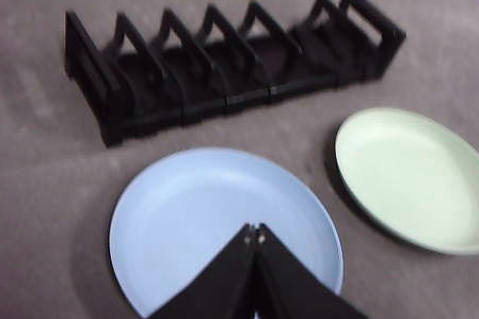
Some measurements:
Figure out the distance from the fingertips to the blue plate at column 216, row 227. [mm]
=> 325
